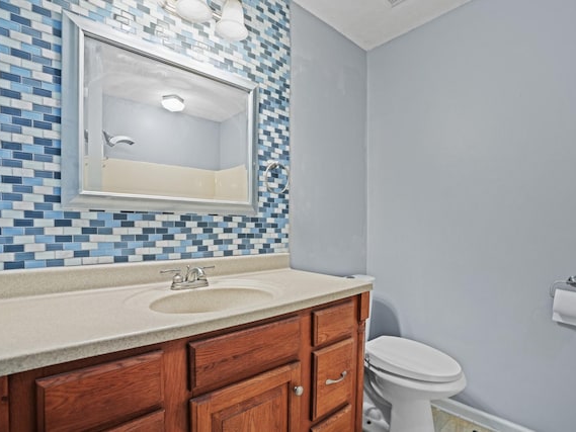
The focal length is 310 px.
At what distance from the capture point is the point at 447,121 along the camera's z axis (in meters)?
1.76

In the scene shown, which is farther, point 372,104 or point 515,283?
point 372,104

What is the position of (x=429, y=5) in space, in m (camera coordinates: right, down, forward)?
(0.80, -1.19, 1.71)

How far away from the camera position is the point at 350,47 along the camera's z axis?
6.68ft

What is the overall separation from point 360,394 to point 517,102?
1573 millimetres

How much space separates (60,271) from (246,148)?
0.88m

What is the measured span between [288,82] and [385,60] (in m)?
0.84

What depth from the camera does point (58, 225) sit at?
1.00 m

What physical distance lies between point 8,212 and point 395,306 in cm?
196

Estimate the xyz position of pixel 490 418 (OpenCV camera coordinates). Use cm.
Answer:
(105, 105, 157)

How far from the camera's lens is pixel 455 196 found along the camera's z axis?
1.72 meters

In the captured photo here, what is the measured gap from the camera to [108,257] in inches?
43.2

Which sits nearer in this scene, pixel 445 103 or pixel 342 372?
pixel 342 372

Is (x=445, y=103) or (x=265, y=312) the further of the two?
(x=445, y=103)

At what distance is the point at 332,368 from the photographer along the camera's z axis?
1.10 meters

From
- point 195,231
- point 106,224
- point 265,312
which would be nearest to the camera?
point 265,312

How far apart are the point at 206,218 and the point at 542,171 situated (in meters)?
1.59

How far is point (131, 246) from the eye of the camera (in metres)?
1.14

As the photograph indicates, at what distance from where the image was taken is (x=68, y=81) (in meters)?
1.02

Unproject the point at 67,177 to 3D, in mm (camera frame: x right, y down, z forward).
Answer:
(-718, -125, 1015)

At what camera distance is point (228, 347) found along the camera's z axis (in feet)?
2.65

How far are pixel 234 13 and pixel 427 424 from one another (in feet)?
6.53

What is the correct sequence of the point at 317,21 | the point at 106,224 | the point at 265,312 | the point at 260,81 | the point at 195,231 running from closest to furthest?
1. the point at 265,312
2. the point at 106,224
3. the point at 195,231
4. the point at 260,81
5. the point at 317,21
